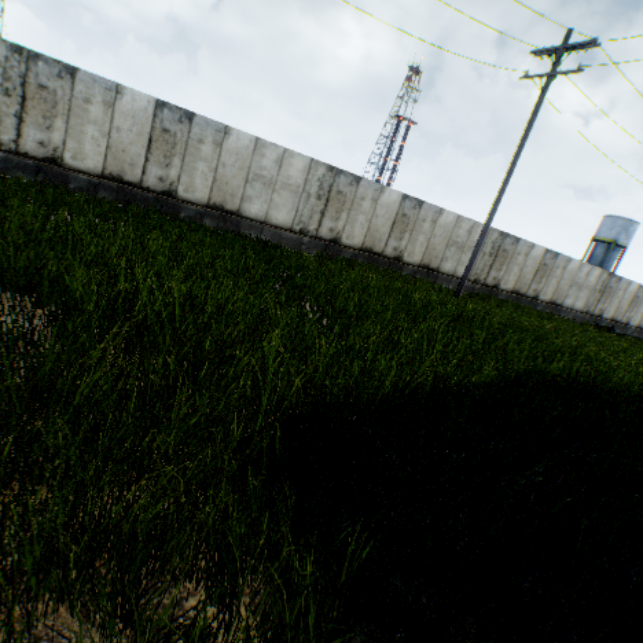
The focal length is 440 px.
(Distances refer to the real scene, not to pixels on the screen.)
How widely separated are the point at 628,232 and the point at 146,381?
236 feet

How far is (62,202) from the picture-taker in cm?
1041

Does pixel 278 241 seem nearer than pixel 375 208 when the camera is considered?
Yes

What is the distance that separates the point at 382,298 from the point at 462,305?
5.29 meters

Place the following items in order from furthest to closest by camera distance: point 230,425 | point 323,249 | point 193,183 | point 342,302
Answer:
point 323,249
point 193,183
point 342,302
point 230,425

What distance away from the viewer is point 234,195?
16.4 metres

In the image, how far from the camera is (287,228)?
18.0 metres

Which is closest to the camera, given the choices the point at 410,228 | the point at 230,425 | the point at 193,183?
the point at 230,425

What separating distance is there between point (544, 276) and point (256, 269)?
23.0 m

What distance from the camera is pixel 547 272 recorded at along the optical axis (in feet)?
89.4

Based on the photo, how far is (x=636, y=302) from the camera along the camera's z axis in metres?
33.3

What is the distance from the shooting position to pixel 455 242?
2280 cm

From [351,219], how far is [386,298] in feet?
28.6

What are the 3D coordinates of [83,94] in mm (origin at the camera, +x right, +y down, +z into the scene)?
(-7344, -7001, 12959)

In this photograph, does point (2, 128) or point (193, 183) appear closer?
point (2, 128)

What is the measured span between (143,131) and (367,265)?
32.3ft

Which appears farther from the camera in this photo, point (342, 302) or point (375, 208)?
point (375, 208)

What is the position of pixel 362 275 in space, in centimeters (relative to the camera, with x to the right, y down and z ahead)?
(126, -148, 1439)

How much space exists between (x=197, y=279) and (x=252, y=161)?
10934 millimetres

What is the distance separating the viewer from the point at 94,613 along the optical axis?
167 centimetres

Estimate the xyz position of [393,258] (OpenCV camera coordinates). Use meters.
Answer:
(3.32, -2.94, 21.25)

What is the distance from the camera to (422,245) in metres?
21.8

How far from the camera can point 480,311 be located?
49.4 feet
